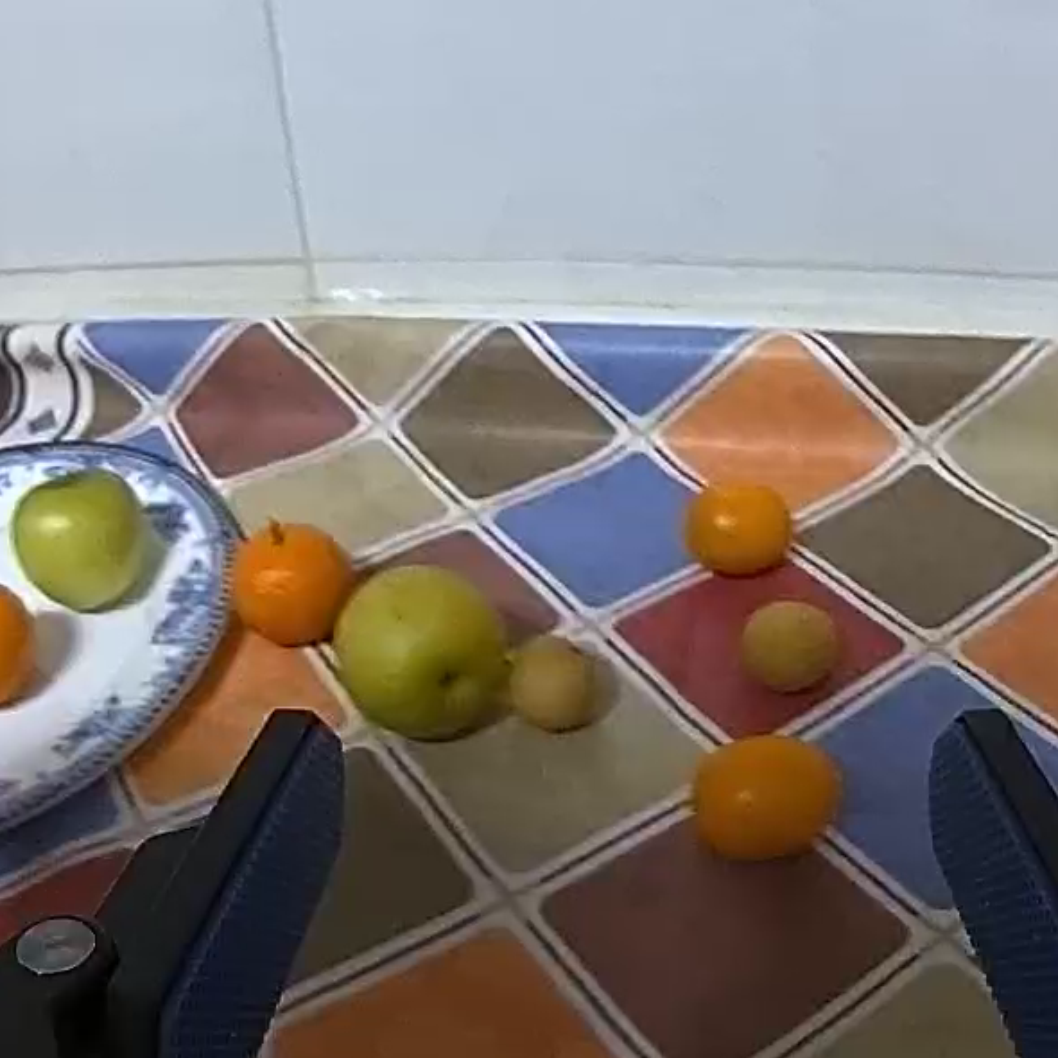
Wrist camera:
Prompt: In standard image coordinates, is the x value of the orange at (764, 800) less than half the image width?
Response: no

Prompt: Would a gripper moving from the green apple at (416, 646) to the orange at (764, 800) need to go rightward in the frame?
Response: yes

